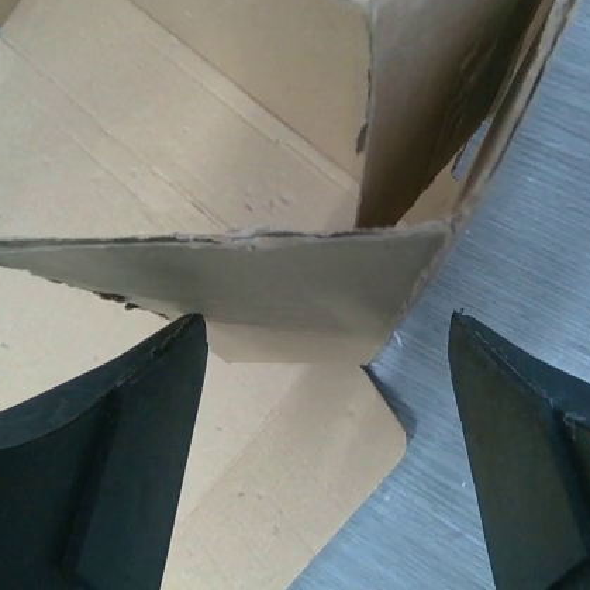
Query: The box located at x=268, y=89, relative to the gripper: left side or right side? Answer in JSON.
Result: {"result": "left"}
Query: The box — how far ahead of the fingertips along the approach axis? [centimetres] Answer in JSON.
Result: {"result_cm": 14.1}
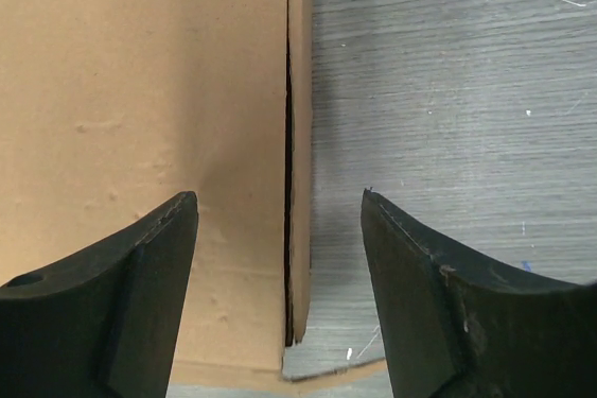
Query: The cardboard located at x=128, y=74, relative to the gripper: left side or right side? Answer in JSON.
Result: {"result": "left"}
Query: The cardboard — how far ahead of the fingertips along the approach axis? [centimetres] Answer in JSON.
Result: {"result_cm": 4.3}
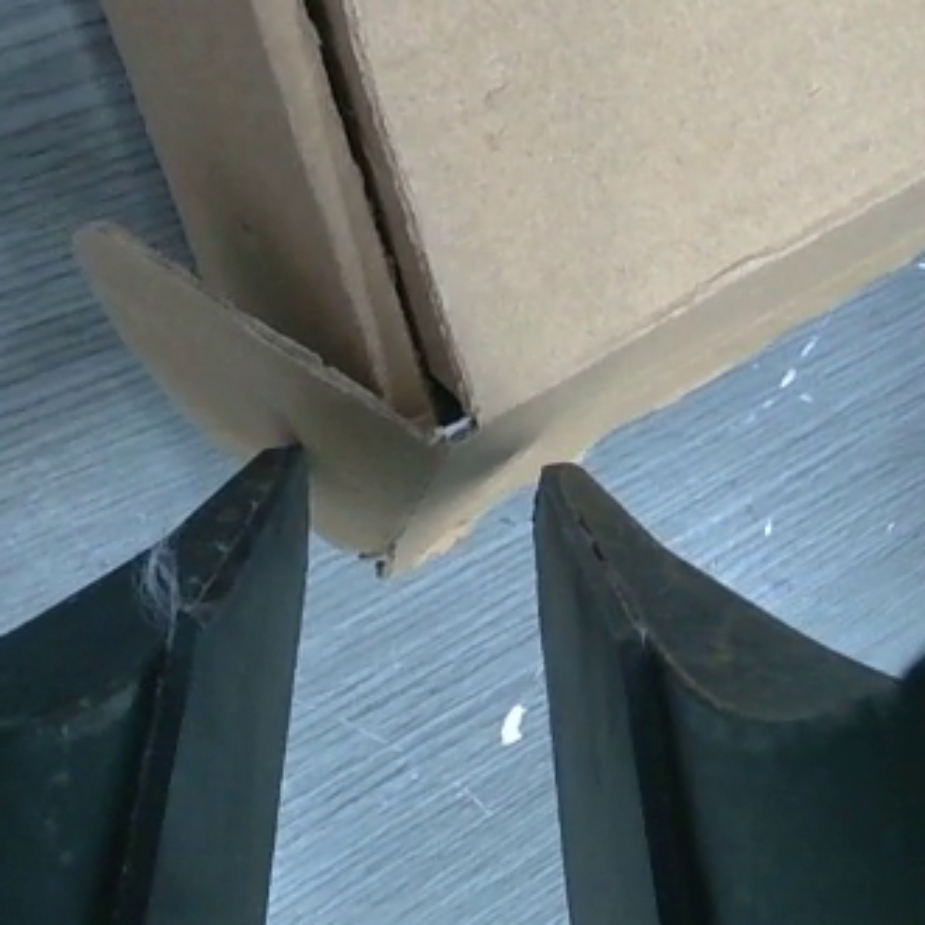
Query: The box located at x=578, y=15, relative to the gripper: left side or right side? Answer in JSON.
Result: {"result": "right"}
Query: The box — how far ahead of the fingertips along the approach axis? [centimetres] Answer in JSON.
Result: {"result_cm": 1.8}
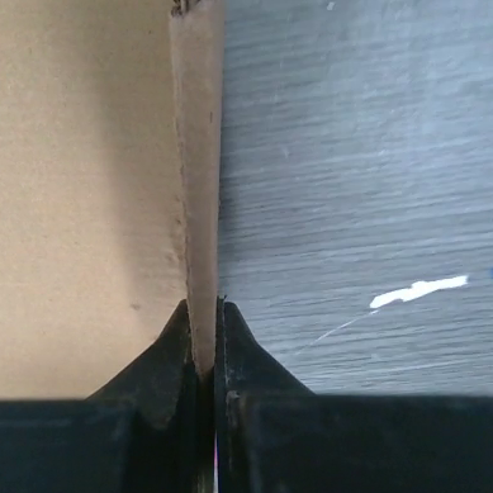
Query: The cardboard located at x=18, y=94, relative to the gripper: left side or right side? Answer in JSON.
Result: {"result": "left"}
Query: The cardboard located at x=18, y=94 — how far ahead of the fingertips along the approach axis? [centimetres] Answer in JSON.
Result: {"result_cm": 3.9}
